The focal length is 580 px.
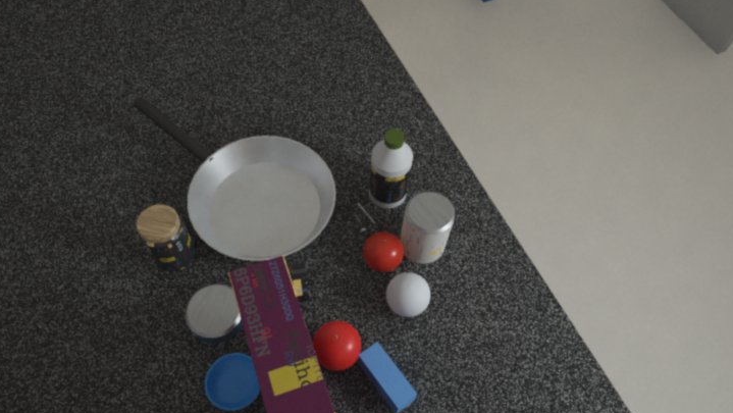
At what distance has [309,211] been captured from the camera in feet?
3.221

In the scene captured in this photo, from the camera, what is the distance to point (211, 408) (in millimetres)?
814

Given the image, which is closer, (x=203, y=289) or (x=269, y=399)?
(x=269, y=399)

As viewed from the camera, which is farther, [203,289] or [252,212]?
[252,212]

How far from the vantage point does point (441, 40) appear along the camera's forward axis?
245.8 cm

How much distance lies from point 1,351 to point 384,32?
1979 mm

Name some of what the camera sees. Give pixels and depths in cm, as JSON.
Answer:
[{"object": "ball", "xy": [408, 295], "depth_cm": 84.6}, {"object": "can", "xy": [426, 226], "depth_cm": 85.3}, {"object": "block", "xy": [386, 377], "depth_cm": 80.7}, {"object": "bottle", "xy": [389, 169], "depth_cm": 90.1}]

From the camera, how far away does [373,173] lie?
935 millimetres

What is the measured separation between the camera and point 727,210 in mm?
2071

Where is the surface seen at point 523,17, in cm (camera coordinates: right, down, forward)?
(68.1, -81.8, 254.7)

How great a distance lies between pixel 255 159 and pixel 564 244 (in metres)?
1.303

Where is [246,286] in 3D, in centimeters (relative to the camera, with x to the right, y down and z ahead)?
(-12.6, 8.3, 60.4)

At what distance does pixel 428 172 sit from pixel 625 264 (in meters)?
1.207

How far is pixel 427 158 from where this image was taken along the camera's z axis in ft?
3.455

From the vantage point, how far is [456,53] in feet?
7.942

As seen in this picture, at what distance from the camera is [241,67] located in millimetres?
1150

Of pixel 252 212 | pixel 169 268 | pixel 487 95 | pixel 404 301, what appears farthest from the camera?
pixel 487 95

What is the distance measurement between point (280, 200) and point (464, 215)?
314 millimetres
